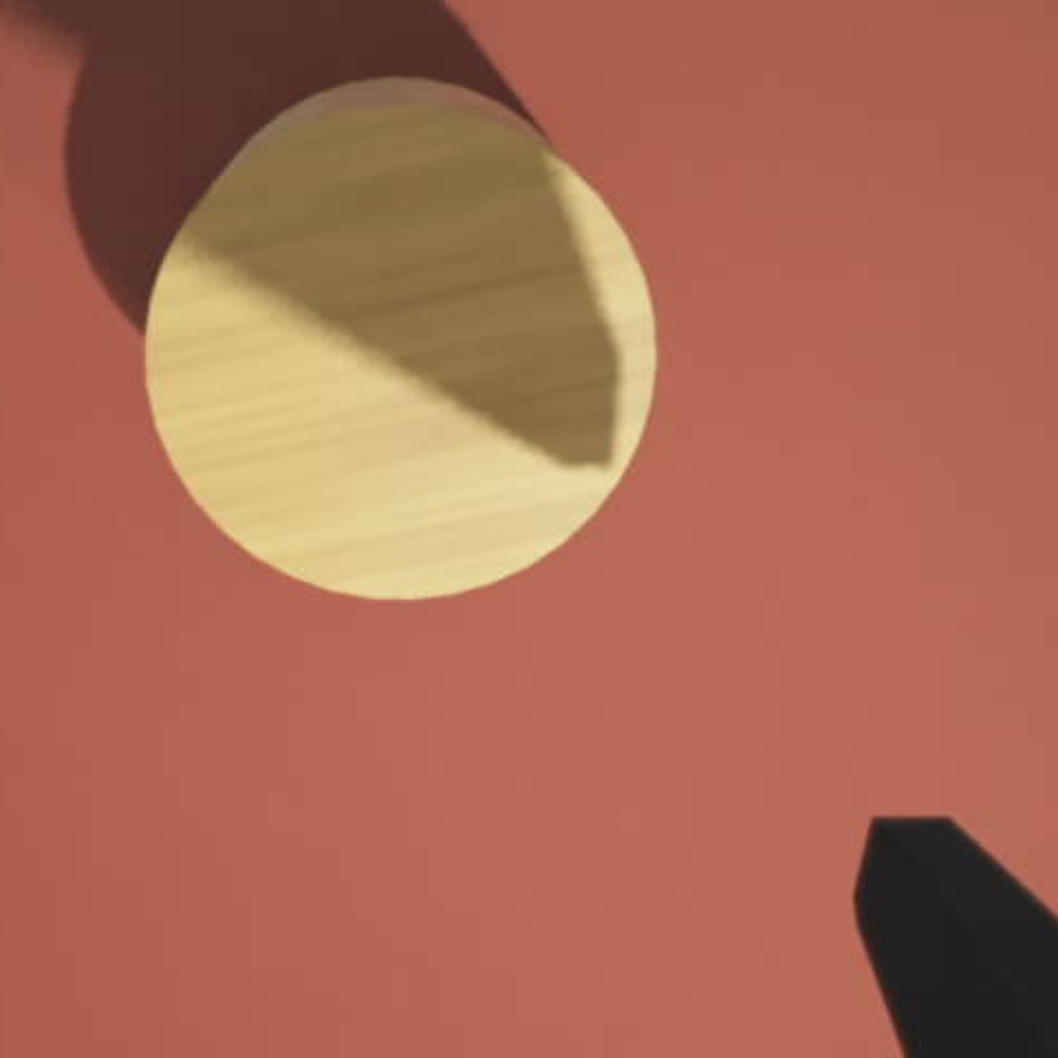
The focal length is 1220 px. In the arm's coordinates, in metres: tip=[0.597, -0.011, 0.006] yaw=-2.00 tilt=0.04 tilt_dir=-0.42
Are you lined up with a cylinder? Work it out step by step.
Cylinder: pixel (400, 342)
Spot straight below the gripper: (297, 471)
Gap right in the image ≈ 0.011 m
Gap up in the image ≈ 0.024 m
Image right, in the arm's axes = (cos(yaw), sin(yaw)) = (cos(-2.00), sin(-2.00)) = (-0.416, -0.909)
Image up, in the arm's axes = (-sin(yaw), cos(yaw)) = (0.909, -0.416)
Move = gap right × image right + gap up × image up = 0.011 × (-0.416, -0.909) + 0.024 × (0.909, -0.416) = (0.017, -0.020) m
Goal = tip + move = (0.597, -0.011) + (0.017, -0.020) = (0.614, -0.031) m
Distance to move = √(0.017² + (-0.020)²) = 0.026 m
Lined up (within 0.02 m)? 0.026 ≥ 0.02, so no
